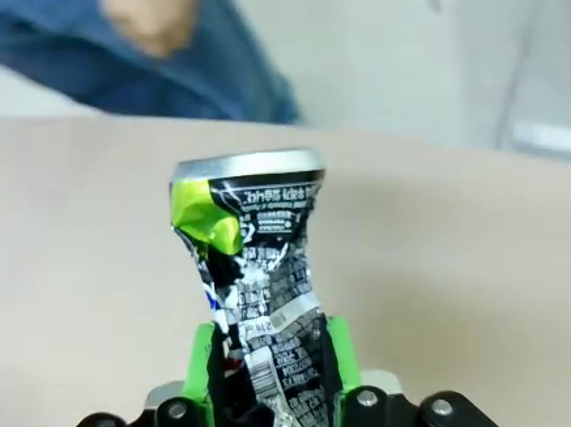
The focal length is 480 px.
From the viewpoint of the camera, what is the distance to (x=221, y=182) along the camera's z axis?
13.9 cm

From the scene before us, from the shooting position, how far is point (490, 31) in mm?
1053

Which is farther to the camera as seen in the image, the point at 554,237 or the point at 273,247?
the point at 554,237

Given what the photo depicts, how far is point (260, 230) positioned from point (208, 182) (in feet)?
0.069

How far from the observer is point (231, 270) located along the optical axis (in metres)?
0.140

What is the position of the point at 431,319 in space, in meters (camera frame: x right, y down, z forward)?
(0.096, 0.067, 0.295)

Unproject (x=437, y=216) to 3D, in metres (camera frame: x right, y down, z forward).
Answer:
(0.099, 0.001, 0.303)

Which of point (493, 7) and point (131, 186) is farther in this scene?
point (493, 7)

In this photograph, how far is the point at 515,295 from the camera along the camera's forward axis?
11.06 inches

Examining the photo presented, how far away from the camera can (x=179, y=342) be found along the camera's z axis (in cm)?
31.2

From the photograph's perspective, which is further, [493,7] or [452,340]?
[493,7]

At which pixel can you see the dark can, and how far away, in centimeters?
[252,312], 13.9 centimeters

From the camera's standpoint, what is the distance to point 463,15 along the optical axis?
107.5 cm

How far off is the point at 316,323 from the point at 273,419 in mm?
32

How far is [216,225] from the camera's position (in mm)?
140

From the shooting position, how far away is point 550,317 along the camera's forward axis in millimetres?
272

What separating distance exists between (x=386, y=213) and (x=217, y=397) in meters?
0.211

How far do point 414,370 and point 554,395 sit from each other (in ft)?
0.323
